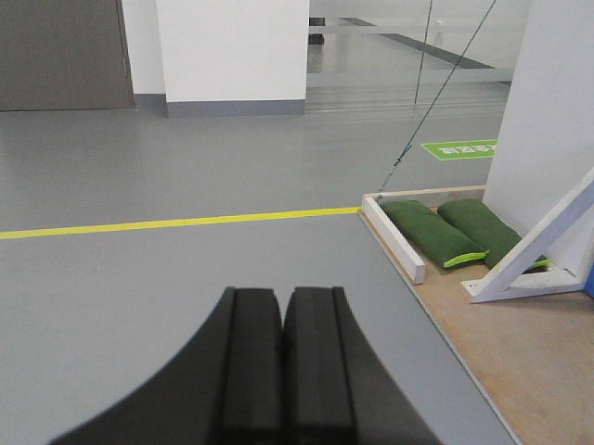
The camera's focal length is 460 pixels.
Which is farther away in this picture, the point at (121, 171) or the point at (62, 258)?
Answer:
point at (121, 171)
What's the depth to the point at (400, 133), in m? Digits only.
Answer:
2.9
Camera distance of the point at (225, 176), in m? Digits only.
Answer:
2.3
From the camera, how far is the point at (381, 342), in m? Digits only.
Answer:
1.3
